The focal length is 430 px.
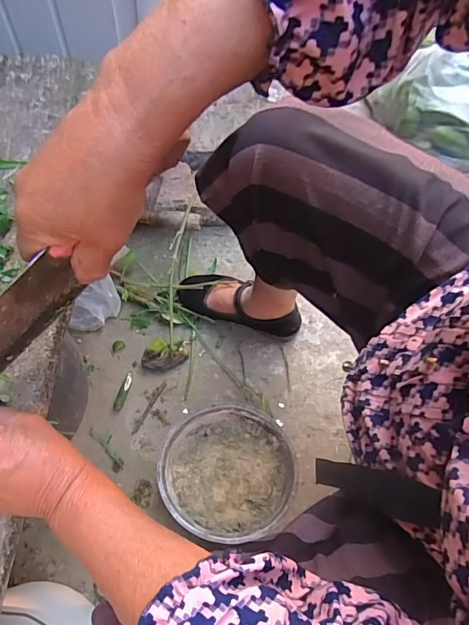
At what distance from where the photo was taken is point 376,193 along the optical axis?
1.445 ft

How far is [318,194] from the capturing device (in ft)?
1.45

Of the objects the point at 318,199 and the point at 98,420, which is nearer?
the point at 318,199

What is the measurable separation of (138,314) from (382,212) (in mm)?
525

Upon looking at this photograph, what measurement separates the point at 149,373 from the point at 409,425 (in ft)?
1.83

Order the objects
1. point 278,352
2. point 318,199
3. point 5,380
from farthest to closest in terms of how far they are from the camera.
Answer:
1. point 278,352
2. point 318,199
3. point 5,380

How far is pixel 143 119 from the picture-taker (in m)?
0.24

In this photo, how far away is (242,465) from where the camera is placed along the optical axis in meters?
0.69

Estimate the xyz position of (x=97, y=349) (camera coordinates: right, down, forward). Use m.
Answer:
(-0.276, 0.080, 0.817)

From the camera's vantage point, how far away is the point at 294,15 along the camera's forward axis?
0.834ft

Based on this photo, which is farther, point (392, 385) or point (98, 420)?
point (98, 420)

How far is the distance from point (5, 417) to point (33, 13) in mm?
589

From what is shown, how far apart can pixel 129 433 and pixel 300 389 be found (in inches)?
12.98

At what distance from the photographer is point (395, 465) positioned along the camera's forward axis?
35.9 centimetres

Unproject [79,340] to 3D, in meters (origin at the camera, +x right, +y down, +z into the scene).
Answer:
(-0.313, 0.062, 0.819)

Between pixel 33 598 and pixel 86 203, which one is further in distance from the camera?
pixel 33 598

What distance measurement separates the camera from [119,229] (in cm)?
26.9

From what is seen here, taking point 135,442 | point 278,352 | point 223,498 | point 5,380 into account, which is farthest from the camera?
point 278,352

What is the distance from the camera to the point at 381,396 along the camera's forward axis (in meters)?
0.40

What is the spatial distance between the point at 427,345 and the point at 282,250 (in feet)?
0.64

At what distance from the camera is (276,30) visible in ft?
0.82

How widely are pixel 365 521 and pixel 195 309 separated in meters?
0.54

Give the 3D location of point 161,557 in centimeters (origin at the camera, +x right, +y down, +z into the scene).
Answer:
(-4.6, 15.7, 24.1)
